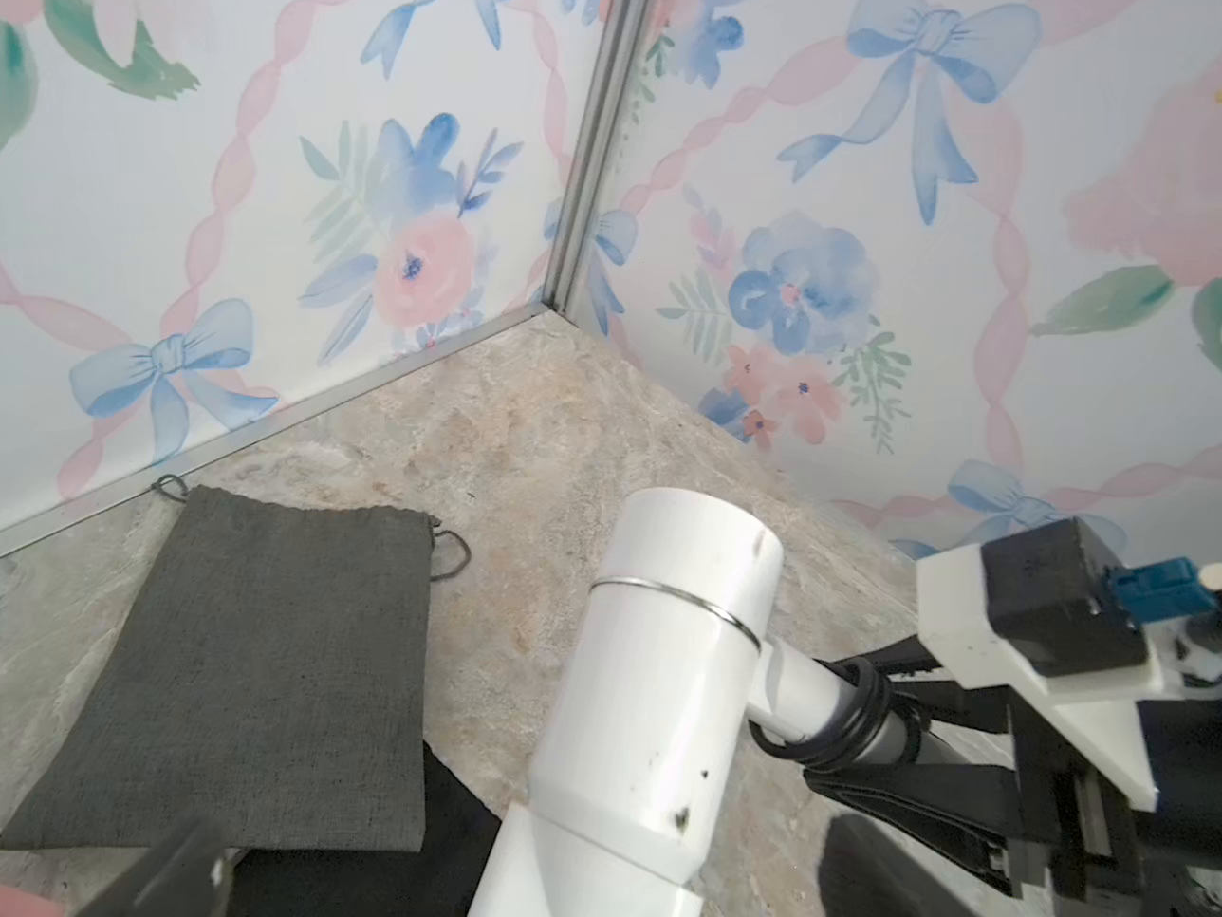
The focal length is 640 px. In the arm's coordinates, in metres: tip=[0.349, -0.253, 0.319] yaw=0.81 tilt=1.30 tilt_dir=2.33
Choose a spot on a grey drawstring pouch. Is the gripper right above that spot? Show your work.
Grey drawstring pouch: at (250, 720)
Going straight down, the gripper lands: below the picture
Error right in the picture ≈ -0.114 m
Error up in the picture ≈ 0.154 m
Picture right, in the arm's axes = (cos(yaw), sin(yaw)) = (cos(0.81), sin(0.81)) = (0.689, 0.724)
Picture up, in the arm's axes = (-sin(yaw), cos(yaw)) = (-0.724, 0.689)
Move = error right × picture right + error up × picture up = -0.114 × (0.689, 0.724) + 0.154 × (-0.724, 0.689) = (-0.190, 0.024) m
Goal = tip + move = (0.349, -0.253) + (-0.190, 0.024) = (0.159, -0.229) m
Distance to move = √((-0.190)² + 0.024²) = 0.192 m
Lined up (within 0.02 m)? 0.192 ≥ 0.02, so no
